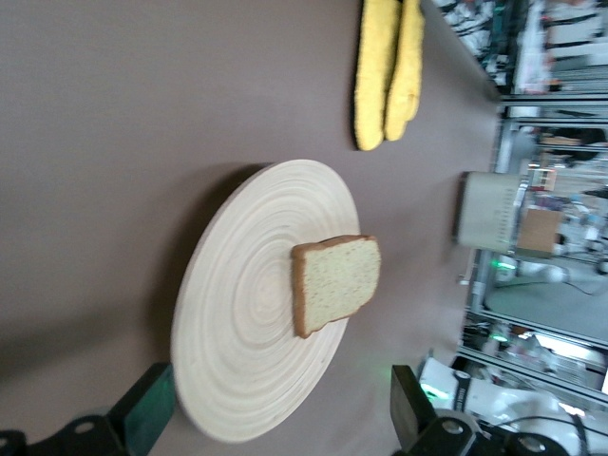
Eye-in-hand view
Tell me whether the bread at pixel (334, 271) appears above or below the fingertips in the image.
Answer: In the image, the bread at pixel (334, 271) is above the fingertips.
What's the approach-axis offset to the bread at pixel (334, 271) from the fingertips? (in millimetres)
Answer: Looks like 295mm.
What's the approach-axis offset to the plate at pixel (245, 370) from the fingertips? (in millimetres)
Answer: Looks like 215mm.
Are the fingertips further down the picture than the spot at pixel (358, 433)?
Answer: No.
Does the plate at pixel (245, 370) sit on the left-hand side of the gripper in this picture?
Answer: yes
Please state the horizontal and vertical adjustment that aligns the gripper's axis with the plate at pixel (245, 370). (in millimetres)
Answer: Move the gripper 55mm to the left and 104mm down.
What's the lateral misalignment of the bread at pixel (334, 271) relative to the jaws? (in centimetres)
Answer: Around 4.4cm to the right.
